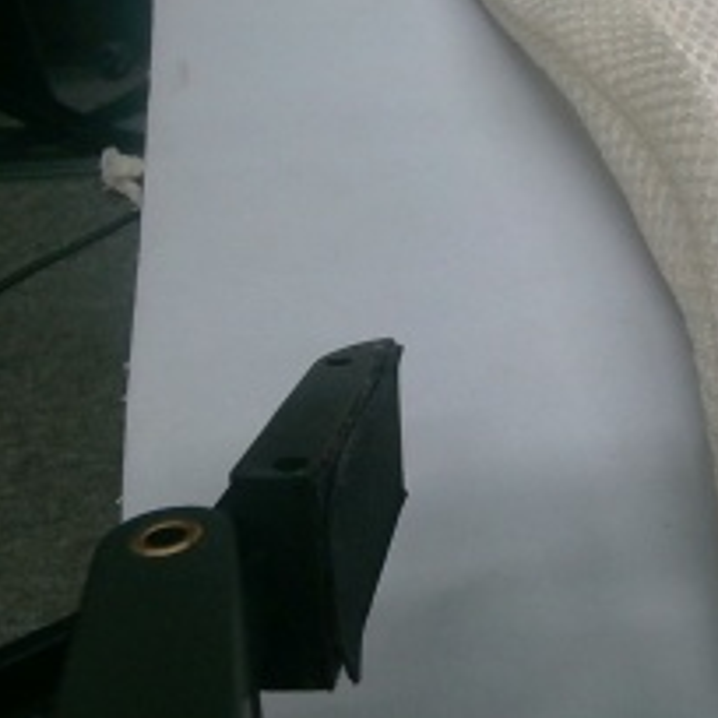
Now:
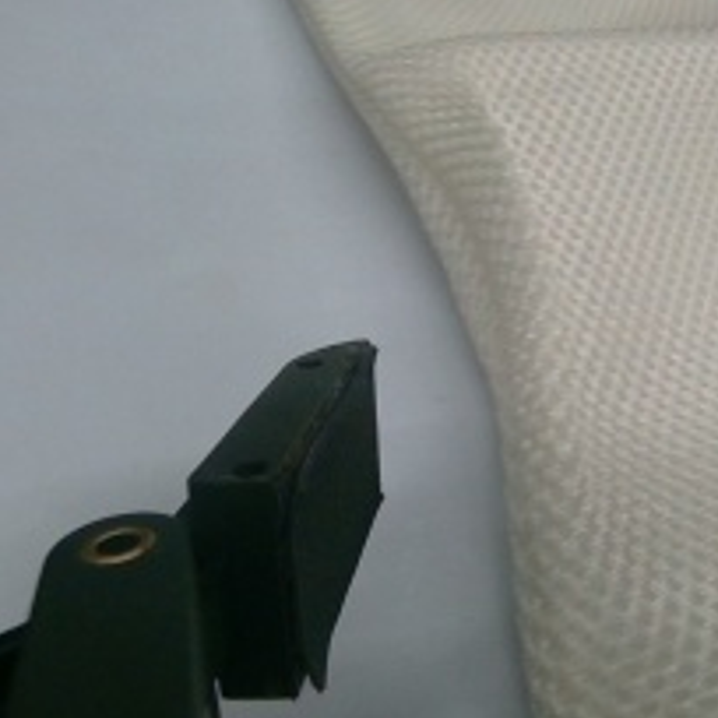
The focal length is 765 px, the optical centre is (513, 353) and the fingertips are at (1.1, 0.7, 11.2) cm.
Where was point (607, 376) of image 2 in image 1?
out of view
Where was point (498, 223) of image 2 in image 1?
[685, 147]
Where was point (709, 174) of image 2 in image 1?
out of view
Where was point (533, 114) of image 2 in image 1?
[714, 44]
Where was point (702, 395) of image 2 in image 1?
out of view
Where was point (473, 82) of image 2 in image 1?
[652, 14]
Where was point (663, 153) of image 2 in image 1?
out of view
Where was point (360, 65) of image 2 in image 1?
[535, 6]
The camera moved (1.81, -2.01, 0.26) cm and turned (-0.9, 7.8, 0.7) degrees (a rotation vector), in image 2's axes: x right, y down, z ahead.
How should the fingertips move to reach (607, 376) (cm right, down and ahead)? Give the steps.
In image 1: out of view, so can't triangulate
Estimated depth ≈ 16.7 cm
Right of the camera = (x − centre x) × depth / focal length = (607 − 513) × 16.7 / 765 = 2.1 cm
Down from the camera = (y − centre y) × depth / focal length = (376 − 353) × 16.7 / 765 = 0.5 cm
From the fingertips = (right, down, depth) − fingertips = (2.1, 0.5, 16.7) − (1.1, 0.7, 11.2) = (1.0, -0.2, 5.5) cm
If I closed now, would that point be between the fingertips? no
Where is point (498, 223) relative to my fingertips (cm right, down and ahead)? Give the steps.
In image 1: (685, 147)
Lens distortion: small
Without the rotation = (685, 147) rotated by (0.9, -7.8, -0.7) degrees = (576, 137)
Parallax in y = 137 − 223 = -86 px
Pixels from centre = 137 − 353 = -216 px
Depth = (focal length × move down − pixels from centre × move ahead) / parallax = (765 × (-2.01) − (-216) × 0.26) / (-86) = (-1537.65 − (-56.16)) / (-86) = -1481.49 / (-86) = 17.2 cm
Right of the camera = (x − centre x) × depth / focal length = (498 − 513) × 17.2 / 765 = -0.3 cm
Down from the camera = (y − centre y) × depth / focal length = (223 − 353) × 17.2 / 765 = -2.9 cm
From the fingertips = (right, down, depth) − fingertips = (-0.3, -2.9, 17.2) − (1.1, 0.7, 11.2) = (-1.4, -3.6, 6.0) cm
If I closed now, would that point be between the fingertips? no
